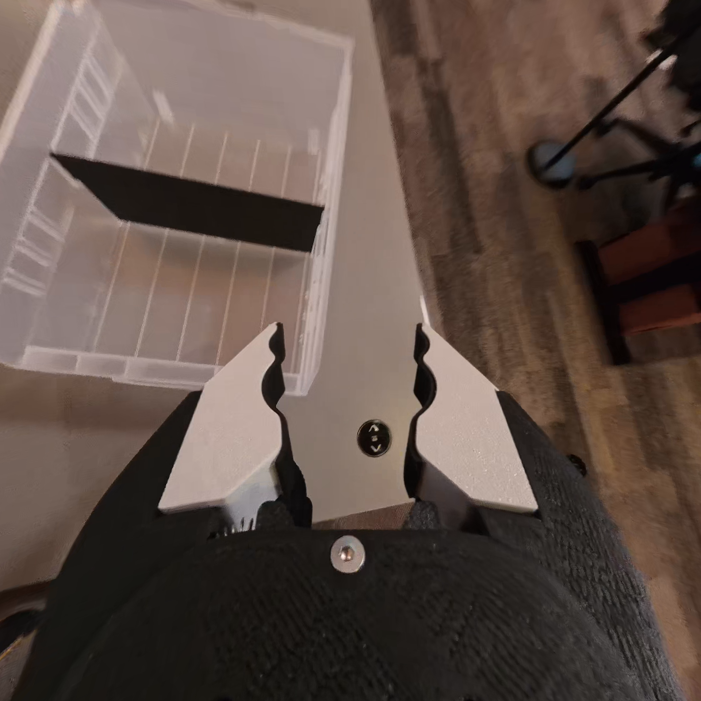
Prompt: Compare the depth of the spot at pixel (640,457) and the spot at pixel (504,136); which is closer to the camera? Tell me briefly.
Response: The spot at pixel (640,457) is closer.

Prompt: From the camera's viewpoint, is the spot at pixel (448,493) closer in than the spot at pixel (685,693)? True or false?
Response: true

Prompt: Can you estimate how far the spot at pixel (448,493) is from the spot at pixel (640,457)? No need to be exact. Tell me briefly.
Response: Roughly 63 inches in a straight line.

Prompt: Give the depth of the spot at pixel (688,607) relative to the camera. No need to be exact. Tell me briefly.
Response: It's about 42 inches away.

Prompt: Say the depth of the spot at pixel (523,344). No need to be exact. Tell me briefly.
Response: 46 inches, roughly.

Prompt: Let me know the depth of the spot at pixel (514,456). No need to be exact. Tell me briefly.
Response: That's 3 inches.

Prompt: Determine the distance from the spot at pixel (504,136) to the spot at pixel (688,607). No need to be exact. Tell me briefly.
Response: About 80 inches.

